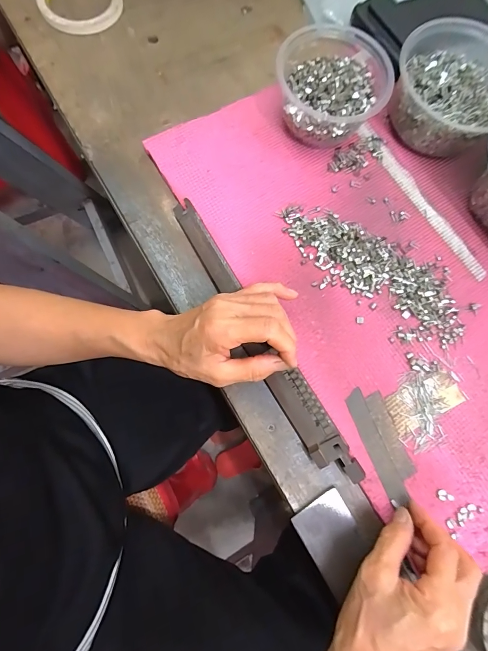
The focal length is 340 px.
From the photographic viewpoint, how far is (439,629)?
0.723 feet

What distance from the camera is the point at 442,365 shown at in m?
0.335

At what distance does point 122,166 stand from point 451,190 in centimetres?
36.8

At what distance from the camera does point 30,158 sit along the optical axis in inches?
28.29

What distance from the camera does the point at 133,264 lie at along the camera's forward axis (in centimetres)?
107.7

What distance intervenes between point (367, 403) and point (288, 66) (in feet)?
1.168

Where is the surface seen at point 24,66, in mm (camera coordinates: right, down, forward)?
(-750, -887, 1161)

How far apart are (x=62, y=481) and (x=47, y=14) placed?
519mm

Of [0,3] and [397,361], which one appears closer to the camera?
[397,361]

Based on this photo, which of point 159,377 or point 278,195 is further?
point 159,377

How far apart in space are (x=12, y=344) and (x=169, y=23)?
0.425 meters

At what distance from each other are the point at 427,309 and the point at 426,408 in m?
0.098

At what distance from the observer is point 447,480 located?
31.2 cm

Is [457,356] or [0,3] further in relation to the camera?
[0,3]

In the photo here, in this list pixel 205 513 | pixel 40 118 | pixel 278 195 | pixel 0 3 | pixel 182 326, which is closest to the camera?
pixel 182 326

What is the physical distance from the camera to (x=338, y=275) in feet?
1.144

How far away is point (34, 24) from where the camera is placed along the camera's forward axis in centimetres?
39.7

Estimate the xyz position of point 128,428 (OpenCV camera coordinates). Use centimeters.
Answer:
(-17.1, 15.4, 50.5)

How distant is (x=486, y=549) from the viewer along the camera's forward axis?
29.9 centimetres

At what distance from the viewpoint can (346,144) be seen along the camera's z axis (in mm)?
385

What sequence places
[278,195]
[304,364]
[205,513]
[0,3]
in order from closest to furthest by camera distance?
1. [304,364]
2. [278,195]
3. [0,3]
4. [205,513]

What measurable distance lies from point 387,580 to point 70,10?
0.652 m

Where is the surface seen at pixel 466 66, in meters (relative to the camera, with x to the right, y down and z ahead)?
(0.232, -0.270, 0.354)
